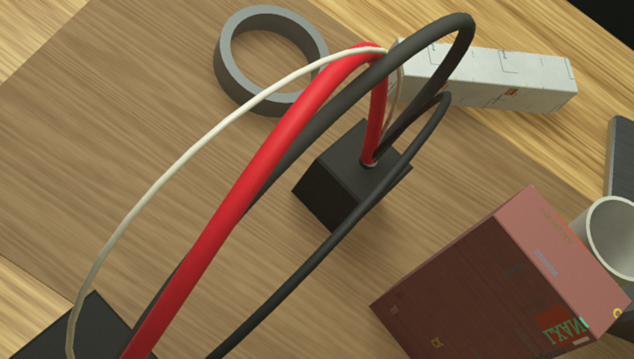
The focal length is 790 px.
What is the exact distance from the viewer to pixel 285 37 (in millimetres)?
678

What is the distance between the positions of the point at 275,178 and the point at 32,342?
161mm

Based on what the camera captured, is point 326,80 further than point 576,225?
No

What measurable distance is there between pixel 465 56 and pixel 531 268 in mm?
286

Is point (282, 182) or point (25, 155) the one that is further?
point (282, 182)

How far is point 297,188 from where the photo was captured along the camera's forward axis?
1.984ft

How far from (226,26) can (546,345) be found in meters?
0.344

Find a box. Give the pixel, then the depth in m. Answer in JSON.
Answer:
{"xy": [505, 291], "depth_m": 0.471}

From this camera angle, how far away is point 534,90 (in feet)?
2.299

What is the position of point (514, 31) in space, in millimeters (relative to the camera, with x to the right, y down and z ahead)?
(193, -145, 780)

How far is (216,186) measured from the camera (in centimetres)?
59.6

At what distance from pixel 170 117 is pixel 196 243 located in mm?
276

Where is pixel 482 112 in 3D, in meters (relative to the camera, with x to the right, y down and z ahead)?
(0.150, -0.061, 0.721)

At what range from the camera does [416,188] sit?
2.159 ft

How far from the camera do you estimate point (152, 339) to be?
14.46 inches

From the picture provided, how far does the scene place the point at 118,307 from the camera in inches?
21.00

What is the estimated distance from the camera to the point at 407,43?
41.2 cm
